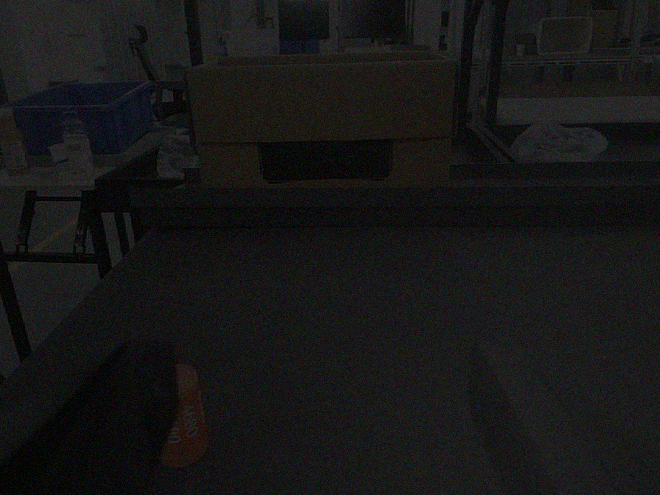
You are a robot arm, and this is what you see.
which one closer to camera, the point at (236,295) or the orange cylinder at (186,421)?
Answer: The orange cylinder at (186,421)
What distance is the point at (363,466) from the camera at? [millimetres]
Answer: Around 440 mm
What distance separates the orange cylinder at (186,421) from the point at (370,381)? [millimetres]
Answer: Around 201 mm
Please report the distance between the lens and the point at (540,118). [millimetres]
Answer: Around 1819 mm
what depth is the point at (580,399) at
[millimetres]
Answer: Around 86 mm
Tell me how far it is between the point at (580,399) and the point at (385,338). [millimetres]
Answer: Around 536 mm
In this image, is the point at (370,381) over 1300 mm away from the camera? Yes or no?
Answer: No
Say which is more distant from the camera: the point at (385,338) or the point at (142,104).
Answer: The point at (142,104)
